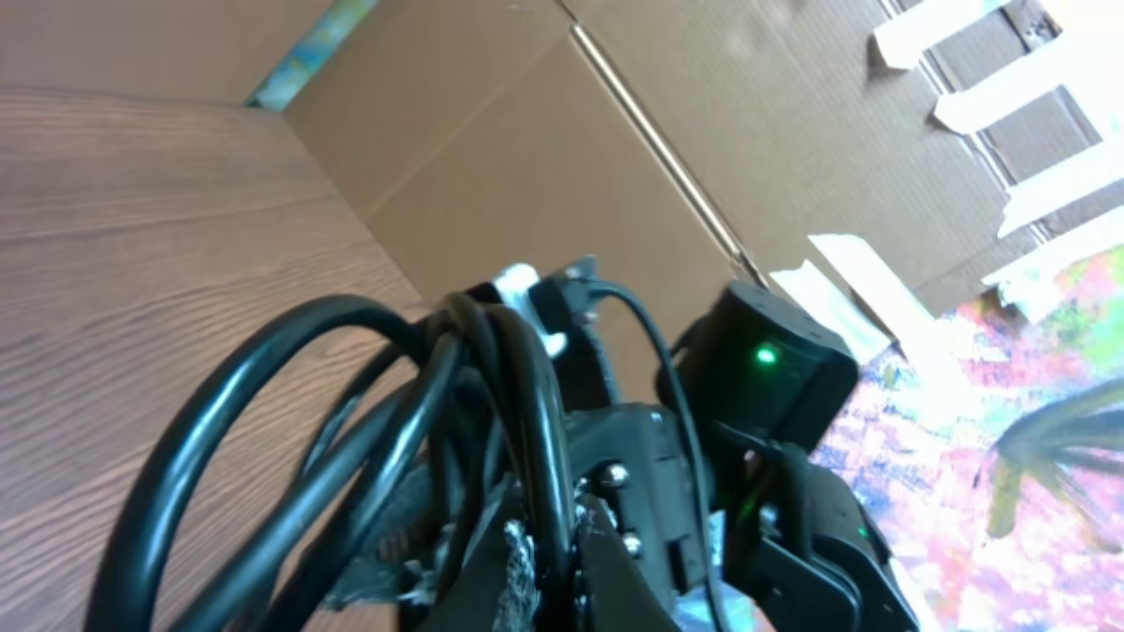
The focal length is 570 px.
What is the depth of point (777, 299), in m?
0.279
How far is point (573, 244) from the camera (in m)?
0.840
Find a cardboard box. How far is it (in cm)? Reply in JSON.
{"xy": [664, 134], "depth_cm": 76.6}
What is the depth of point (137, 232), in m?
0.574
